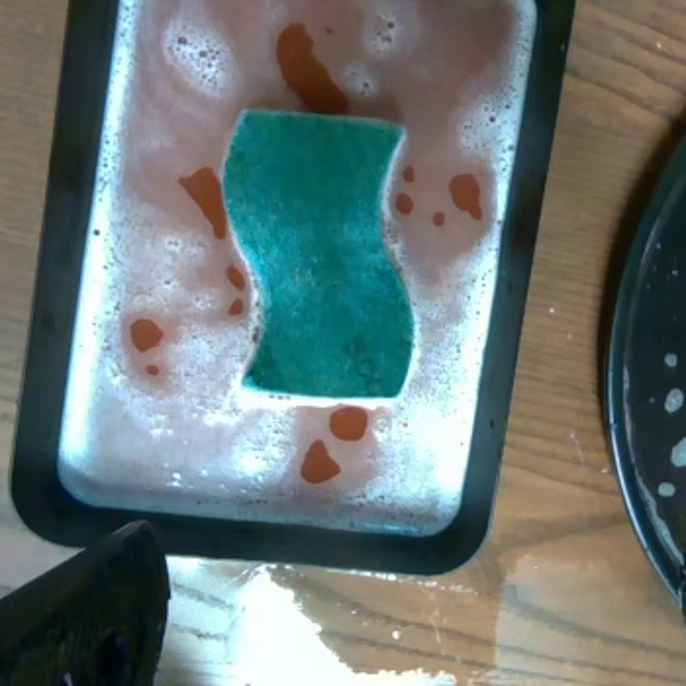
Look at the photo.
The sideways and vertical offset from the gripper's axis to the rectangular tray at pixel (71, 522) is 140 mm left and 105 mm down.
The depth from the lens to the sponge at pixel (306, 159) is 262 mm.
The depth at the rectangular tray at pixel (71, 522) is 251 mm.
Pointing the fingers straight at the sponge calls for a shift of 49 mm left and 21 mm up.
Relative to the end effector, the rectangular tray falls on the left.
